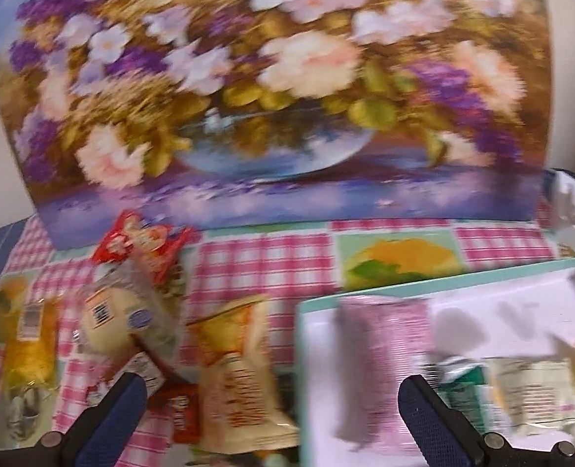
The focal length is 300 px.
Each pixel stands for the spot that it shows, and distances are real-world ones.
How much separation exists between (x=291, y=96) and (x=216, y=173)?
0.316 ft

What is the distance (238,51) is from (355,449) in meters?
0.294

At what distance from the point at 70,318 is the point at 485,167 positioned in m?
0.436

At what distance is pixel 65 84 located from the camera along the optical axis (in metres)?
0.213

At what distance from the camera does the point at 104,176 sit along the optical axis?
0.880ft

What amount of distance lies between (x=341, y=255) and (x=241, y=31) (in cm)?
20.5

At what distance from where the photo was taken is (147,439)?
16.2 centimetres

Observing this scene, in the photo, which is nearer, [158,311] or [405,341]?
[405,341]

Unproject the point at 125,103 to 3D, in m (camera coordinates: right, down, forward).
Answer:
(-0.142, -0.125, 0.230)

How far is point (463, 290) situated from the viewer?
20.1cm

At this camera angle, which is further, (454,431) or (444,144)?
(444,144)

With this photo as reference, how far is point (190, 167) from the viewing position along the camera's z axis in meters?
0.263

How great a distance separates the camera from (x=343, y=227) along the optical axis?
10.98 inches

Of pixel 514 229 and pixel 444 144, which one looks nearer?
pixel 444 144

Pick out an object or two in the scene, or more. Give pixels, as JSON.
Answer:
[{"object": "white tray", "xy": [531, 284]}]

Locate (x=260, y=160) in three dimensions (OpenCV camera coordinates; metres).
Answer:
(-0.022, -0.064, 0.258)

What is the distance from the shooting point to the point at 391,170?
253 mm

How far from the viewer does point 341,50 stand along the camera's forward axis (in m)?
0.204
